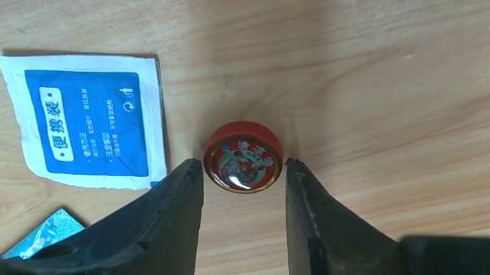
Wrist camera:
narrower than 20 millimeters, the white packet at pixel [86, 101]? Answer yes or no.

No.

Looking at this photo, what's the depth of the white packet at pixel [86, 101] in mm?

138 millimeters.

